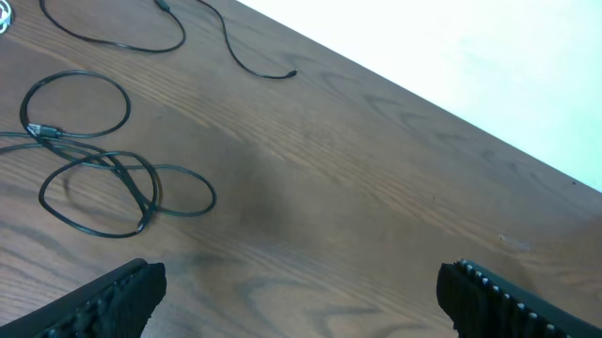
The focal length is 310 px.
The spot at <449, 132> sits 733 millimeters from the camera.
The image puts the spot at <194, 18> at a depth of 599 millimeters.
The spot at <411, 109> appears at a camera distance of 722 millimeters.
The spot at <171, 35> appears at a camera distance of 558 millimeters.
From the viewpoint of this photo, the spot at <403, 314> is 463 millimeters away.
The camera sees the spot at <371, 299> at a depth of 456 millimeters.
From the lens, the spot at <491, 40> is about 621 millimeters away.
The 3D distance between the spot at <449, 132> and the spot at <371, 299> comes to 468 millimeters.
